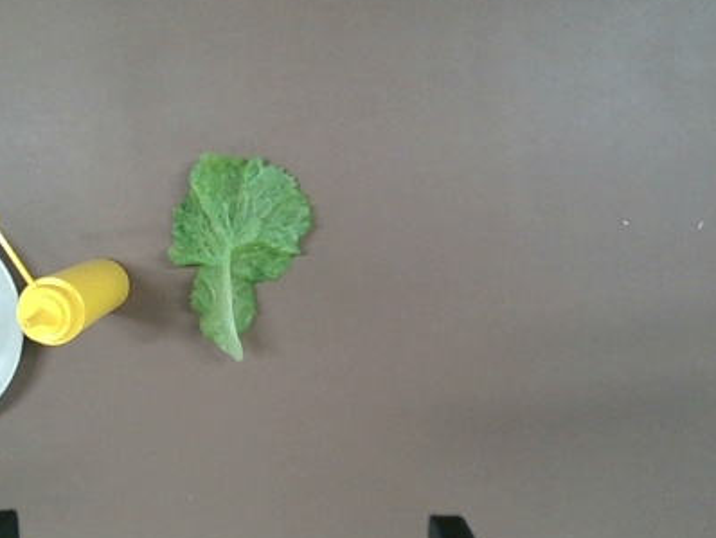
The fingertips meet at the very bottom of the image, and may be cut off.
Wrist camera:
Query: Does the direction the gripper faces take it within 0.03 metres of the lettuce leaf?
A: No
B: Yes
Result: A: No
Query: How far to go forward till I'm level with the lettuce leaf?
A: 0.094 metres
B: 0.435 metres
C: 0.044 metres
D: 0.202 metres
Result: B: 0.435 metres
